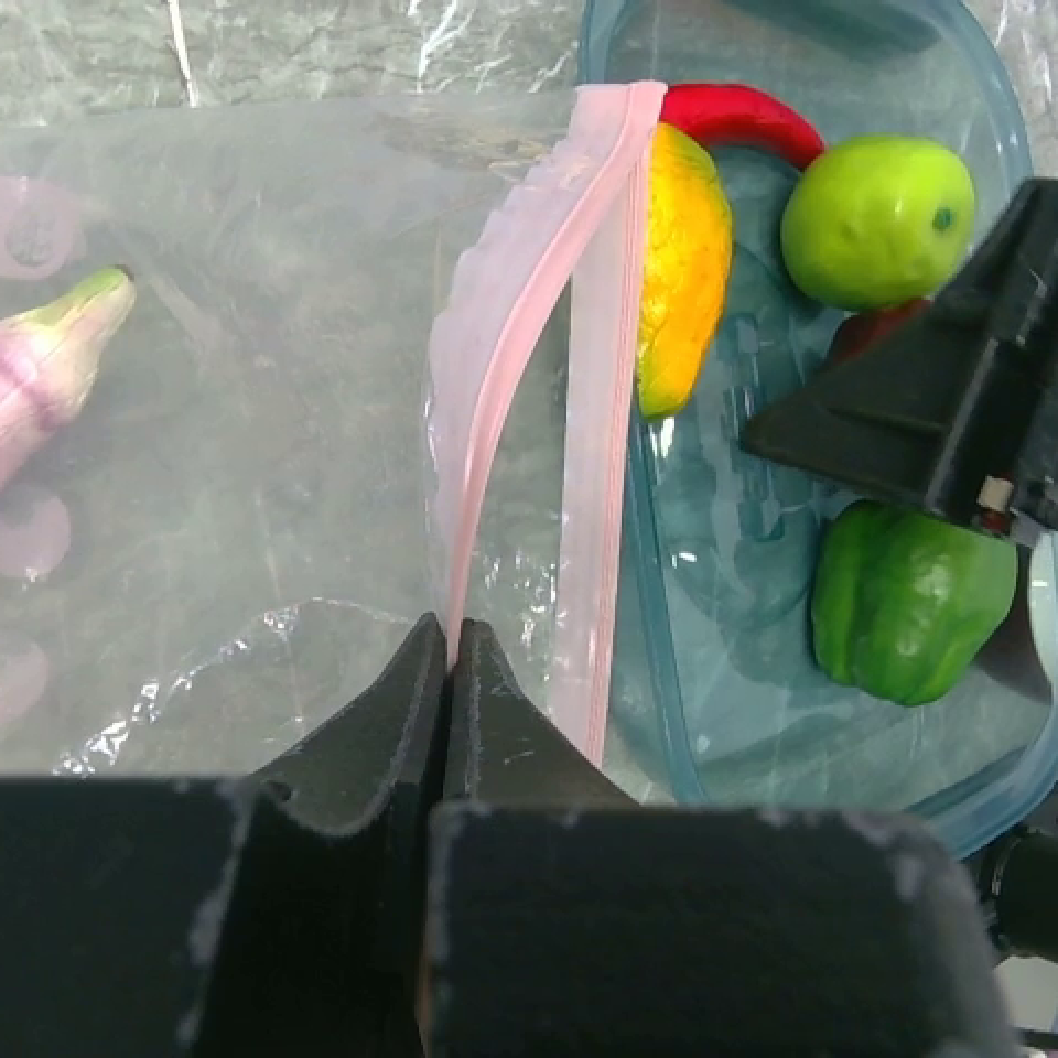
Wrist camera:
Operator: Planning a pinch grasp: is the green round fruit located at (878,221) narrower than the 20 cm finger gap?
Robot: Yep.
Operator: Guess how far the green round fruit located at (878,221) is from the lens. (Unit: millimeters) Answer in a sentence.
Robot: The z-distance from the camera to the green round fruit located at (878,221) is 360 mm.
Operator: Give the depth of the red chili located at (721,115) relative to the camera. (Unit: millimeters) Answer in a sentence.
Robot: The distance between the lens and the red chili located at (721,115) is 368 mm.
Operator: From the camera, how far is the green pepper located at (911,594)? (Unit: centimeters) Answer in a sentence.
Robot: The green pepper located at (911,594) is at a depth of 36.4 cm.
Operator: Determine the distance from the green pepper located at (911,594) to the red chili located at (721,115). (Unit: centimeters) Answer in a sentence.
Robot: The straight-line distance between the green pepper located at (911,594) and the red chili located at (721,115) is 22.0 cm.
